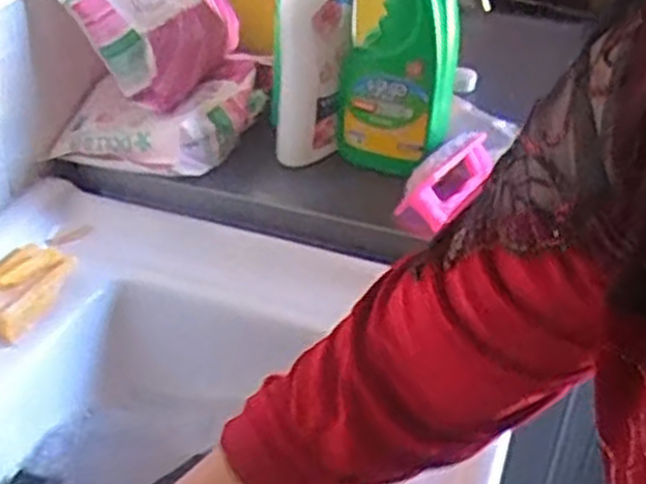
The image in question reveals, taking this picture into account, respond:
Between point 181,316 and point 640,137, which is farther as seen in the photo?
point 181,316

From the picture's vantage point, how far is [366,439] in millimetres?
460

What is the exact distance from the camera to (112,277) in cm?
75.7

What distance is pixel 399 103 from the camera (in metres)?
0.79

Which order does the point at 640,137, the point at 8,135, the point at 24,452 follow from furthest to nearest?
the point at 8,135
the point at 24,452
the point at 640,137

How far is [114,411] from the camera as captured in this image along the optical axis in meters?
0.74

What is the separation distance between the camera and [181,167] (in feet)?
2.58

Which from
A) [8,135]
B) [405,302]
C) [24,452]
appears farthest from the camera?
[8,135]

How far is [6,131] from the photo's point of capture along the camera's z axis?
0.75 meters

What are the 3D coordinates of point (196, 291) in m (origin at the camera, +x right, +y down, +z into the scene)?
(-0.120, 0.046, 0.777)

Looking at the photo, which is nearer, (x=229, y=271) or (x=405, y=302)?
(x=405, y=302)

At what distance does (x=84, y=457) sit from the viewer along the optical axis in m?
0.70

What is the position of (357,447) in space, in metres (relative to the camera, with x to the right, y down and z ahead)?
(0.019, 0.113, 0.462)

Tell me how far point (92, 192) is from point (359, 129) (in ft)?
0.91

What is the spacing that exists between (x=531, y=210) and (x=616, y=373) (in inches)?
2.71

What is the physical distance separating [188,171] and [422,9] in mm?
264

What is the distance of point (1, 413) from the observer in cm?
66.1

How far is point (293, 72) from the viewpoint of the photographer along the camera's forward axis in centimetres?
79.3

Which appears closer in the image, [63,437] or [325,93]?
[63,437]

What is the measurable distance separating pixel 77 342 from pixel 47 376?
0.04 m

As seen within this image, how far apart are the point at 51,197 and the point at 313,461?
46.4 cm

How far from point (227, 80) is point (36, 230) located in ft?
0.83

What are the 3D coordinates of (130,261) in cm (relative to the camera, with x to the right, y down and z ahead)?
(-18.1, 1.8, 77.0)
